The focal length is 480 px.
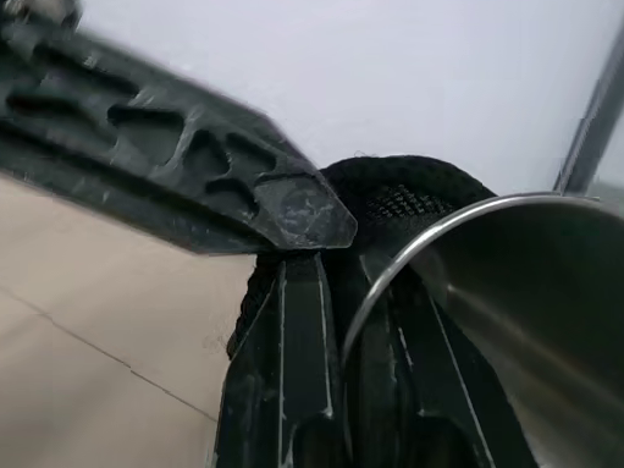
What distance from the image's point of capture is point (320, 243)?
3.08 inches

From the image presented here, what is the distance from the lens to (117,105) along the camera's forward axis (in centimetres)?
7.5

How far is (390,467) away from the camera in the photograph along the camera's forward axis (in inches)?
2.50

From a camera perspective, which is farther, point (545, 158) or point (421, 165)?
point (545, 158)

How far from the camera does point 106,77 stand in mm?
76

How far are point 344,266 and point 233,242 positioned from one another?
0.020m

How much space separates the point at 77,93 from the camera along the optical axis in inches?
2.93

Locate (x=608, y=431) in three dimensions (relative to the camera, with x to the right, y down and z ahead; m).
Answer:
(0.060, 0.040, 0.102)

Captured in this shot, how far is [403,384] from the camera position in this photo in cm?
6.3

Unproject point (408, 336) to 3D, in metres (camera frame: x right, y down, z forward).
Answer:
(0.013, 0.014, 0.066)

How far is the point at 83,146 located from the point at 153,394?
211 millimetres

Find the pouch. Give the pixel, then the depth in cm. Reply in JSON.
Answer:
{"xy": [408, 192], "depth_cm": 10.8}

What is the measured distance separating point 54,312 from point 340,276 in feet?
0.901

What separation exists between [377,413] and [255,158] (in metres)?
0.045

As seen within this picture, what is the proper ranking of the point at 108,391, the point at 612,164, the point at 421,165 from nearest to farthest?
the point at 421,165 < the point at 108,391 < the point at 612,164

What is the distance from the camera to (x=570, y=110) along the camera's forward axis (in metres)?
0.615

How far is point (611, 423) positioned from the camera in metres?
0.102

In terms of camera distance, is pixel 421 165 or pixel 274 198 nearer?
pixel 274 198
